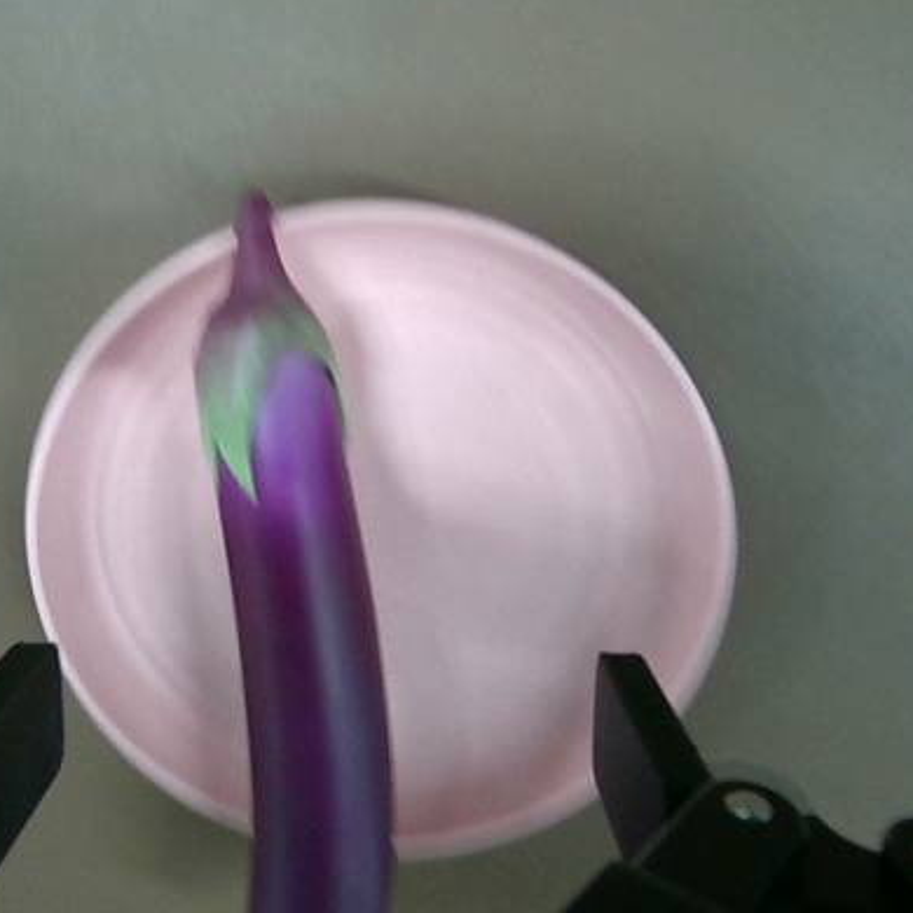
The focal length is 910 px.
**Question:** If the purple eggplant were pushed to the left in the image, would it end up nearer the photo's centre?
[1] no
[2] yes
**Answer:** [1] no

**Question:** Rotating the image by a half turn, which half holds the purple eggplant, right or left?
[1] left
[2] right
**Answer:** [2] right

